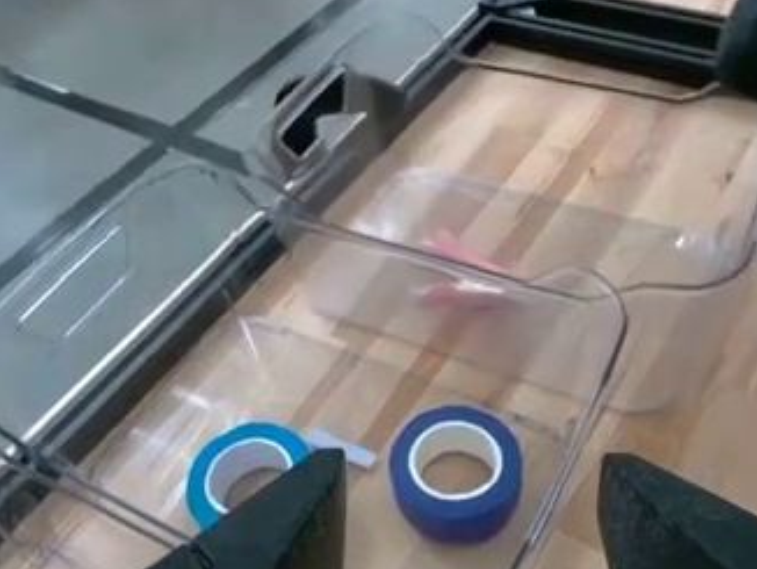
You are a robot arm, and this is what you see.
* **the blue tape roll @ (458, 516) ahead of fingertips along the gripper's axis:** 199 mm
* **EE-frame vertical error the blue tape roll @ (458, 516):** down 123 mm
